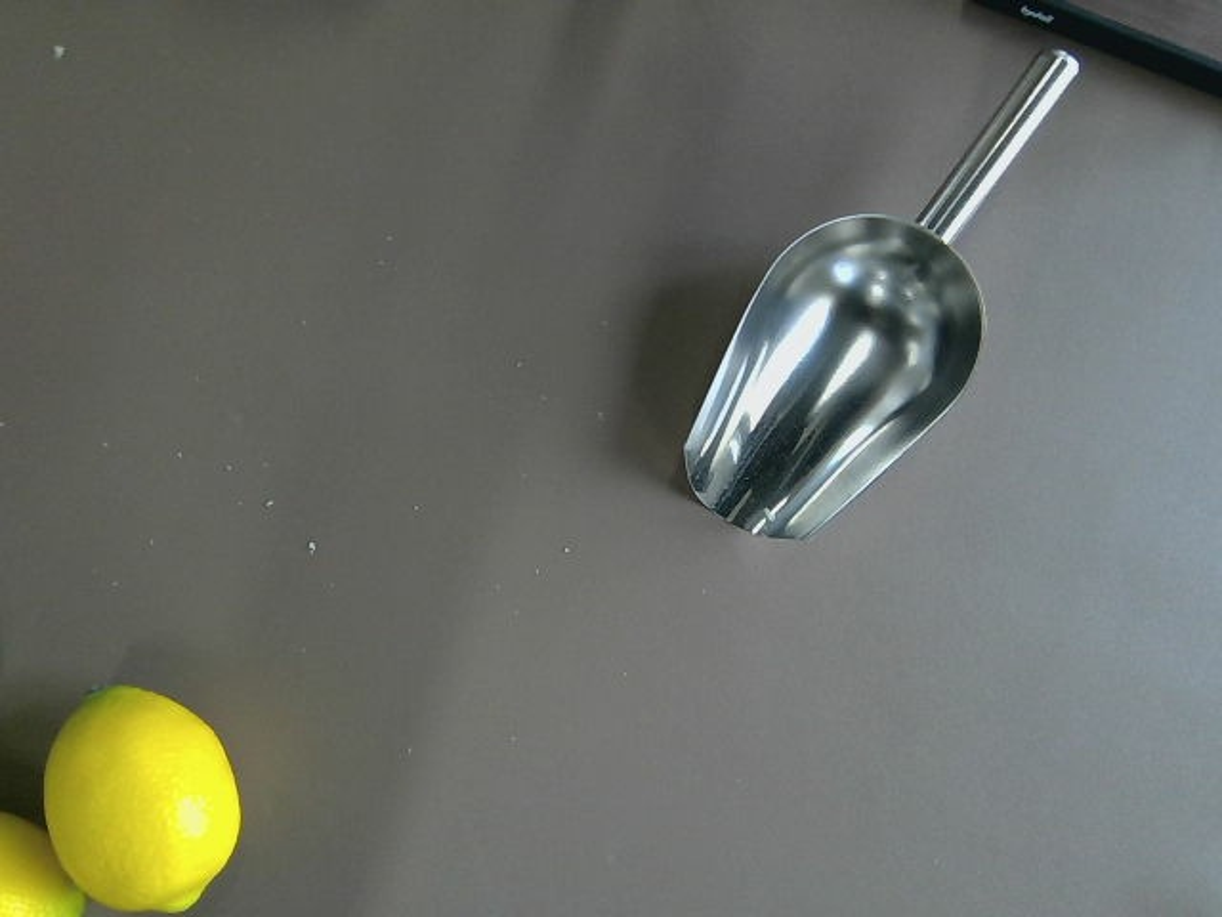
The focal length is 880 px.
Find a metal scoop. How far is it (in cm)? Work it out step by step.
Location: (854, 344)
Edges: (801, 239), (982, 329)
Apparent size = √((982 - 801)² + (329 - 239)²) = 202 px
Real size ≈ 8.5 cm
Distance = focal length · real size / apparent size = 880 · 8.5 / 202 = 37.0 cm
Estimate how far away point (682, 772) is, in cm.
39.7
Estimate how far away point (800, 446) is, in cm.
38.7
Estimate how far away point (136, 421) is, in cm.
39.4
